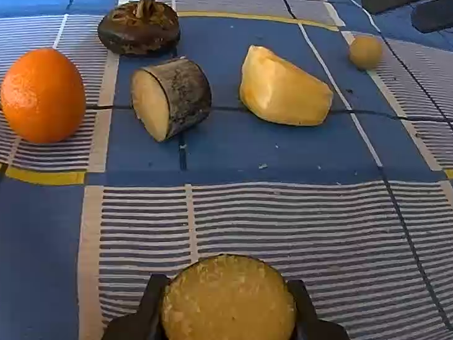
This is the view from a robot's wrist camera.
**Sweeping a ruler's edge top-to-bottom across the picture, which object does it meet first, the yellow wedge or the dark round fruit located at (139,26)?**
the dark round fruit

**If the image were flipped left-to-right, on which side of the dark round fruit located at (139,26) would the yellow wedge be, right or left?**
left

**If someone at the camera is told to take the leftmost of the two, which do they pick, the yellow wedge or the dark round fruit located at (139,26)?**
the dark round fruit

